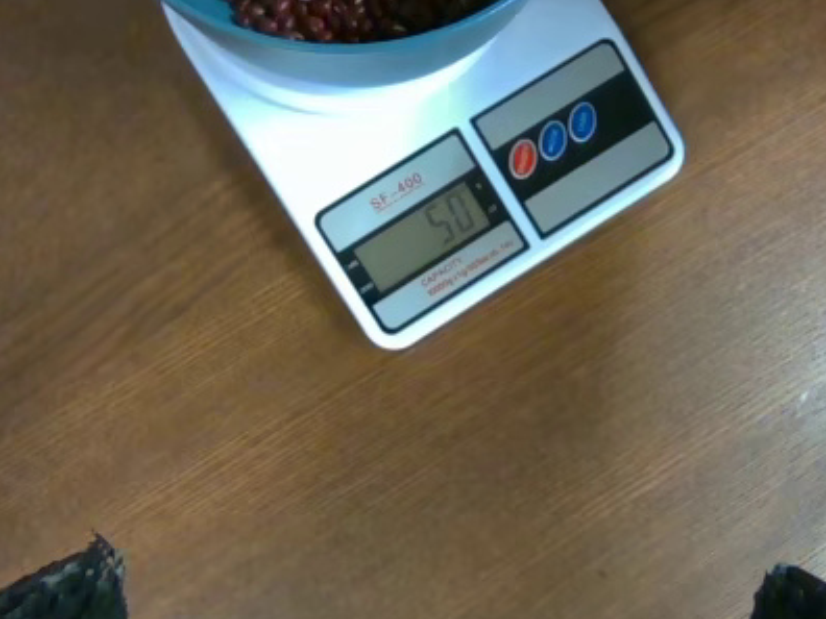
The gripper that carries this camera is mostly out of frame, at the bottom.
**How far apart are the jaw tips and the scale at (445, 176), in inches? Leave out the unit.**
8.0

